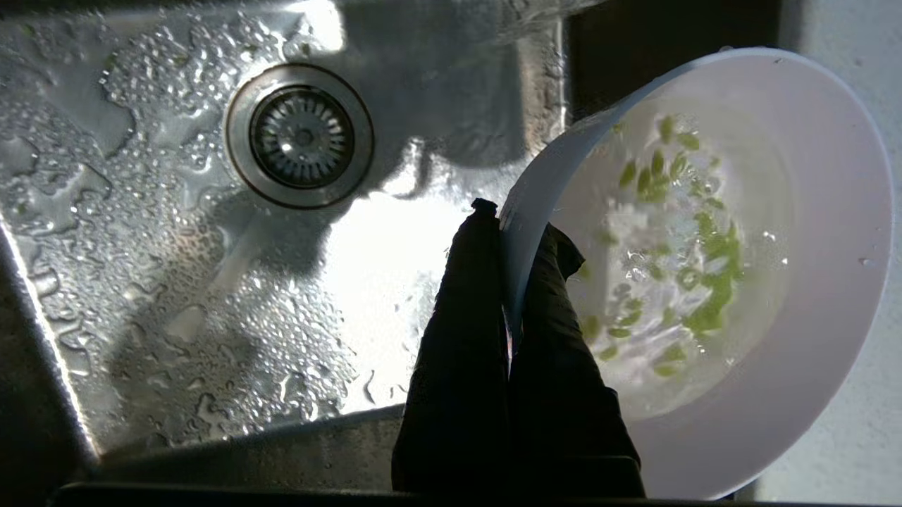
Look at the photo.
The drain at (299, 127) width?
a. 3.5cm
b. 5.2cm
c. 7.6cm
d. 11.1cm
d. 11.1cm
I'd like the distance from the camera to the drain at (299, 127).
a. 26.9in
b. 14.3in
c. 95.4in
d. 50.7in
b. 14.3in
